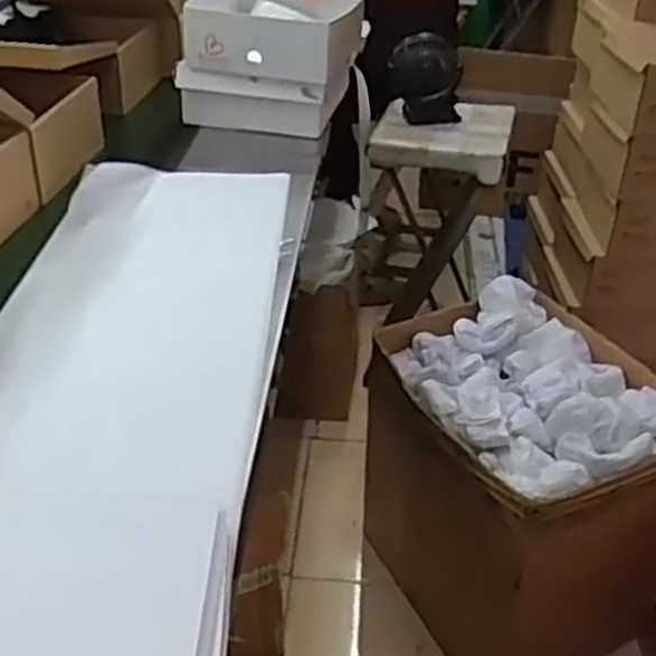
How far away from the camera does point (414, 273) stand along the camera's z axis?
2019mm

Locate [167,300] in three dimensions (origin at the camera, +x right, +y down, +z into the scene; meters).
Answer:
(-0.196, -0.034, 1.030)

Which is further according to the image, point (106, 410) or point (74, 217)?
point (74, 217)

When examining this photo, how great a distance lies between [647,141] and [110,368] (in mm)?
1001

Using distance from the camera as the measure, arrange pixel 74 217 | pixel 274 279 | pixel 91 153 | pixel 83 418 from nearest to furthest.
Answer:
1. pixel 83 418
2. pixel 274 279
3. pixel 74 217
4. pixel 91 153

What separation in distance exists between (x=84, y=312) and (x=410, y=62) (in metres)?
0.997

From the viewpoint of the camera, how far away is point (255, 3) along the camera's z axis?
5.188 ft

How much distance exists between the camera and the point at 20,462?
789mm

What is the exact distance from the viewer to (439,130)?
1779 mm

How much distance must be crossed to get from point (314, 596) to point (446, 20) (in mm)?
1363

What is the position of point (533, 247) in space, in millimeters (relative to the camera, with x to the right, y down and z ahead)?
(478, -187, 1927)

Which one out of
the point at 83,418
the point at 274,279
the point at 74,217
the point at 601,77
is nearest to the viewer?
the point at 83,418

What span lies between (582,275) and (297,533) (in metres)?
0.766

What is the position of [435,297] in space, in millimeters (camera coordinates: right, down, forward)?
(250, -71, 1944)

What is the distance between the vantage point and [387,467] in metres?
1.482

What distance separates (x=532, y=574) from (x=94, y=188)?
85.4cm

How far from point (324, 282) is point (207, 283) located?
0.748m

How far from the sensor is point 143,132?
1.511m

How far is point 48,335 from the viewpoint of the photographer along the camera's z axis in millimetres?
976

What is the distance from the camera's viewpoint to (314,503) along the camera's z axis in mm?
1731

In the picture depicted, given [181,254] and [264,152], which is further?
[264,152]

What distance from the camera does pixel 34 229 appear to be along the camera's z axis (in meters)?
1.224

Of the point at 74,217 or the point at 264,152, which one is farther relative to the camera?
the point at 264,152
